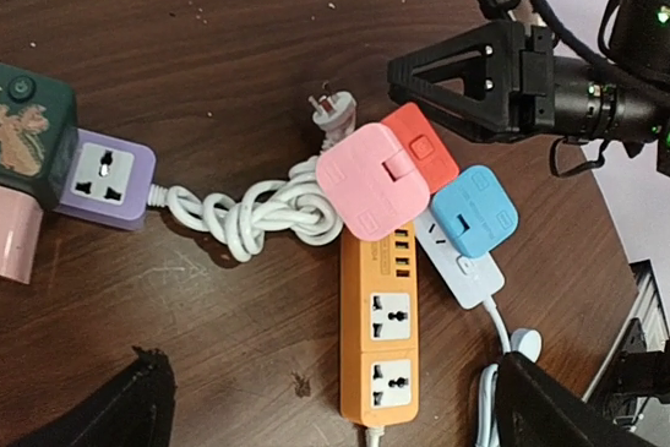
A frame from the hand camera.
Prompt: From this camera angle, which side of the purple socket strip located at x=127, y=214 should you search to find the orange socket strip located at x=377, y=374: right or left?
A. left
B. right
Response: B. right

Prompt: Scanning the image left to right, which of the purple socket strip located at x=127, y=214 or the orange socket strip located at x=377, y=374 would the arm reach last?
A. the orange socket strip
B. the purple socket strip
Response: A. the orange socket strip

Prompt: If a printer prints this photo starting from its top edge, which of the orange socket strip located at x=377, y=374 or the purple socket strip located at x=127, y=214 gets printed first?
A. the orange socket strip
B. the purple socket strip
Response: B. the purple socket strip

